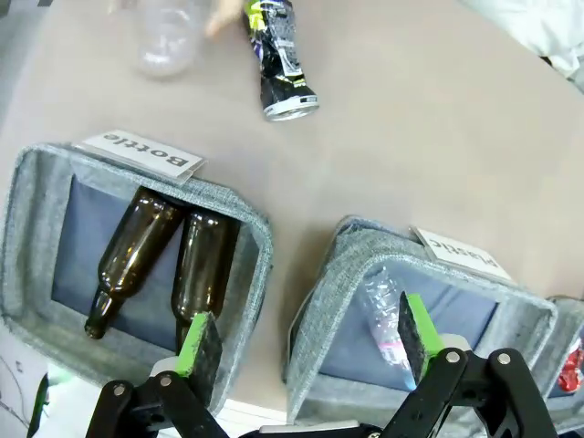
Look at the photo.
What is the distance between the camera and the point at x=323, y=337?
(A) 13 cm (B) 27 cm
B
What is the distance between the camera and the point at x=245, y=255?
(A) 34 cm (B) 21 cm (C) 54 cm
A
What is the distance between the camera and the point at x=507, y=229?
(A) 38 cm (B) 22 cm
A
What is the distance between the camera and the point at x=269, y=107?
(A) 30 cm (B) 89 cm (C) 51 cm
A
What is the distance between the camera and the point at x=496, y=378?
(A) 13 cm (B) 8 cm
B
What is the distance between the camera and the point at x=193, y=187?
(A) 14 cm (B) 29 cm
B
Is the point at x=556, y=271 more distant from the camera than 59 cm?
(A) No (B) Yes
A
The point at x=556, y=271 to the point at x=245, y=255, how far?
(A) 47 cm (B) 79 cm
A
